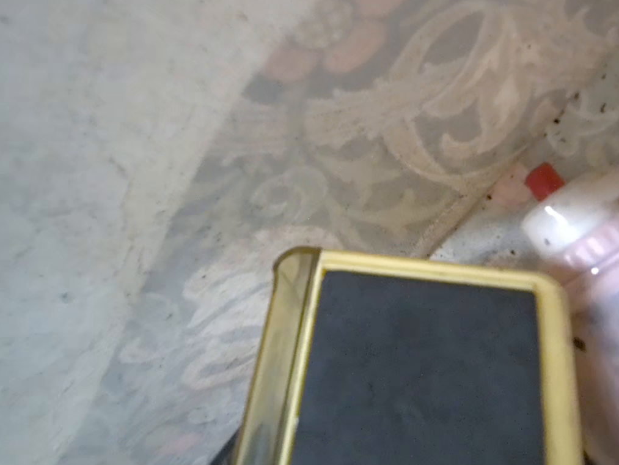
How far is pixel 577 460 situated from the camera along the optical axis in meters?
0.06

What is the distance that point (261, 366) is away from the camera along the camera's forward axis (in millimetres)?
74

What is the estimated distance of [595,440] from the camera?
7.8 cm

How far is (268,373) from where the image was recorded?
7.3 centimetres
